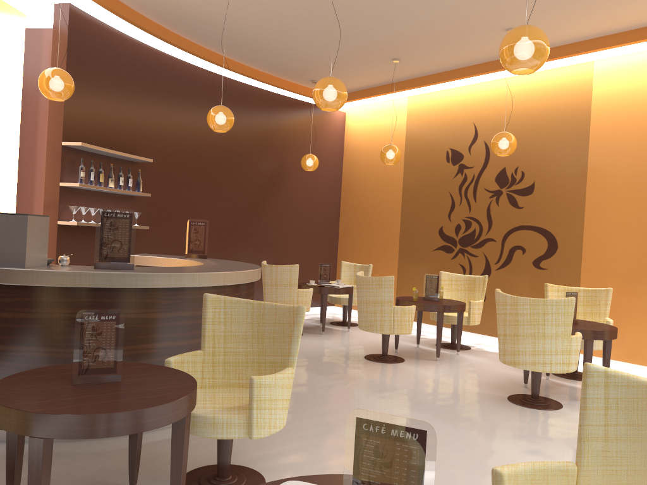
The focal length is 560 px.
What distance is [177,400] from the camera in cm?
237

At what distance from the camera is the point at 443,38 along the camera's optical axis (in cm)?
709

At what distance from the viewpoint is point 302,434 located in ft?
13.0

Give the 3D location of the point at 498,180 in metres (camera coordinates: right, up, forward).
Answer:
(2.56, 0.91, 8.17)

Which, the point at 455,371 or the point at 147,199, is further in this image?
the point at 147,199

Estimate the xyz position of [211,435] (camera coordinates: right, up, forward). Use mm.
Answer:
(-565, -978, 2839)

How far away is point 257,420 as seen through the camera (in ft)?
9.33

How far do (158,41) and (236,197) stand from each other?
8.53 feet

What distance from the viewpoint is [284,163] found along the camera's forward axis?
970 cm

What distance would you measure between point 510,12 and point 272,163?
15.0 feet

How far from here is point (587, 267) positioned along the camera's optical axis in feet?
23.5

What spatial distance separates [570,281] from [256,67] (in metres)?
5.58

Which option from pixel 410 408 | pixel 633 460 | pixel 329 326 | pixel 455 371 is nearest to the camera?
pixel 633 460

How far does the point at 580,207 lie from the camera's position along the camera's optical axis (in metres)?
7.26

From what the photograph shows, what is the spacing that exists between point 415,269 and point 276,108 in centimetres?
360

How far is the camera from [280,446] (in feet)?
12.2

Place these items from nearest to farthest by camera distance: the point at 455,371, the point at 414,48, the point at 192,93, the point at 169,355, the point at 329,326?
1. the point at 169,355
2. the point at 455,371
3. the point at 414,48
4. the point at 192,93
5. the point at 329,326

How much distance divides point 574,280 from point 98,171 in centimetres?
608

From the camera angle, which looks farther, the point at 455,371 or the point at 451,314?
the point at 451,314

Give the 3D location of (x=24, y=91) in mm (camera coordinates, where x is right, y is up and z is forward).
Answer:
(-3734, 1893, 7009)

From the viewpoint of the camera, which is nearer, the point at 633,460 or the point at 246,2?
the point at 633,460

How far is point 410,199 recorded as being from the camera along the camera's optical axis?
30.9ft

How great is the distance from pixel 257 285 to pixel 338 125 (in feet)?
11.2
